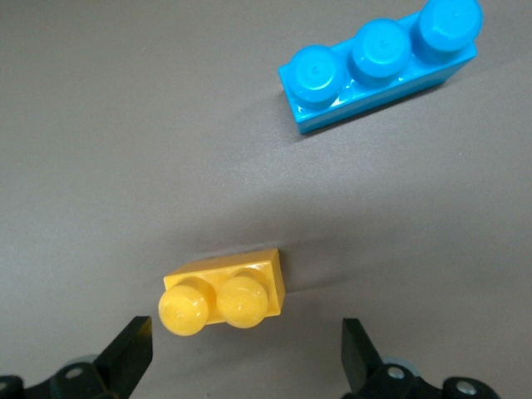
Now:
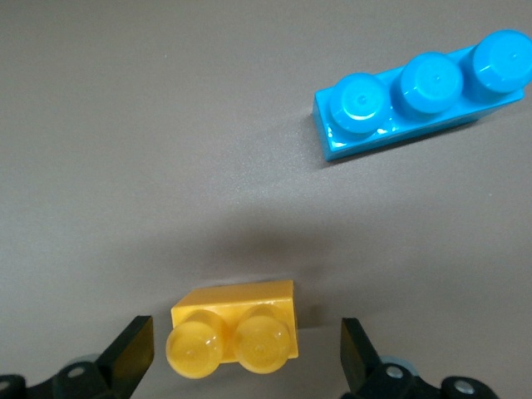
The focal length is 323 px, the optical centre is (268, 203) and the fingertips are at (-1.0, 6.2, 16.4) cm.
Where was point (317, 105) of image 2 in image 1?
[282, 80]
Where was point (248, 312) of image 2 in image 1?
[231, 275]
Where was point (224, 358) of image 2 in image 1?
[212, 318]
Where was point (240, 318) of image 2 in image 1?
[224, 282]
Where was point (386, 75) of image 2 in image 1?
[343, 45]
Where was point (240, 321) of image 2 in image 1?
[224, 283]
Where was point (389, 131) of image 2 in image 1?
[349, 99]
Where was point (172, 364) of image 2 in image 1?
[165, 324]
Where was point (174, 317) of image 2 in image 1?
[167, 284]
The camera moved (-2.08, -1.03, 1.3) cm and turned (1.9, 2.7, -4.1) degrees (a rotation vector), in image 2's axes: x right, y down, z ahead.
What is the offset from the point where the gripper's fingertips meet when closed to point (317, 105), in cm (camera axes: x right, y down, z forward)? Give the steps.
Same point in image 1: (282, 80)
Lens distortion: small
With the camera's turn undone = (282, 80) rotated by (-1.9, -2.7, 4.1) degrees = (275, 93)
Disparity in x = 275 - 317 = -42 px
Pixels from centre = 275 - 268 = 7 px
Depth = (focal length * move right - pixels from centre * move ahead) / disparity = (323 * (-2.08) - 7 * 1.3) / (-42) = (-671.84 - 9.1) / (-42) = -680.94 / (-42) = 16.2 cm
Right of the camera = (x - centre x) * depth / focal length = (317 - 268) * 16.2 / 323 = 2.5 cm
Down from the camera = (y - centre y) * depth / focal length = (105 - 203) * 16.2 / 323 = -4.9 cm
Offset = (right, down, depth) - fingertips = (2.5, -4.9, 16.2) - (-1.0, 6.2, 16.4) = (3.5, -11.1, -0.2) cm
If I closed now, would that point be between the fingertips? no
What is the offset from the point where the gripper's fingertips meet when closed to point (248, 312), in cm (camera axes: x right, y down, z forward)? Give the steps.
Same point in image 1: (231, 275)
Lens distortion: small
With the camera's turn undone = (231, 275) rotated by (-1.9, -2.7, 4.1) degrees = (210, 283)
Disparity in x = 210 - 248 = -38 px
Pixels from centre = 210 - 268 = -58 px
Depth = (focal length * move right - pixels from centre * move ahead) / disparity = (323 * (-2.08) - (-58) * 1.3) / (-38) = (-671.84 - (-75.4)) / (-38) = -596.44 / (-38) = 15.7 cm
Right of the camera = (x - centre x) * depth / focal length = (248 - 268) * 15.7 / 323 = -1.0 cm
Down from the camera = (y - centre y) * depth / focal length = (312 - 203) * 15.7 / 323 = 5.3 cm
Offset = (right, down, depth) - fingertips = (-1.0, 5.3, 15.7) - (-1.0, 6.2, 16.4) = (0.0, -0.9, -0.7) cm
If I closed now, would that point be between the fingertips? yes
